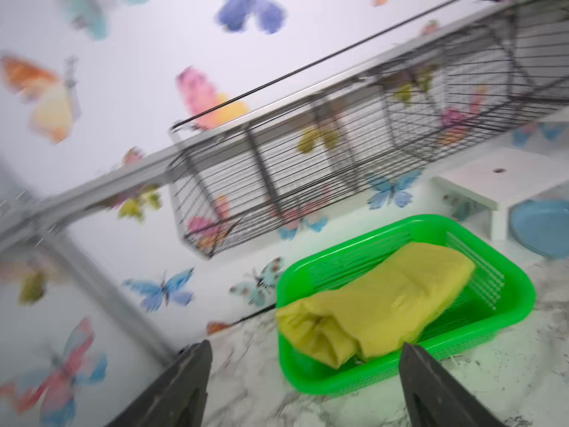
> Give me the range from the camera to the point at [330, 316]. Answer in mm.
About 349 millimetres.
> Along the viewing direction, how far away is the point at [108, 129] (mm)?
About 410 millimetres.
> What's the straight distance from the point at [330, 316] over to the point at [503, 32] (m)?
About 0.551 metres.
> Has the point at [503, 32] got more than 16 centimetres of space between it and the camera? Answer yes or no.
Yes.
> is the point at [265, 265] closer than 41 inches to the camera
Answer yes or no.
Yes.
